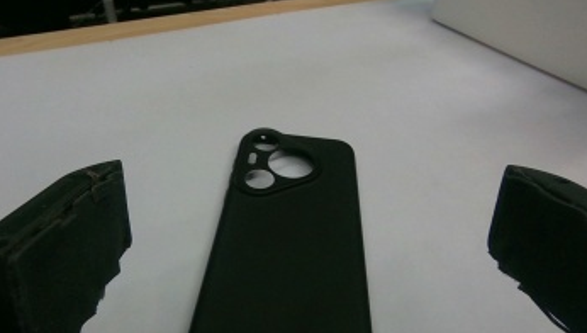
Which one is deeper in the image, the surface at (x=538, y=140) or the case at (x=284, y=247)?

the surface at (x=538, y=140)

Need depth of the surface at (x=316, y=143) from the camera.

25.2 centimetres

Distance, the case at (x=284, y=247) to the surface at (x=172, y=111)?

15.5 centimetres

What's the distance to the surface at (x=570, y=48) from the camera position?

36.0 centimetres

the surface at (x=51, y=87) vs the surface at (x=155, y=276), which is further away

the surface at (x=51, y=87)

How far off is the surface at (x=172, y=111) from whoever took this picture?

28.2 centimetres

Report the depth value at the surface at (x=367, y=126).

28.9 centimetres

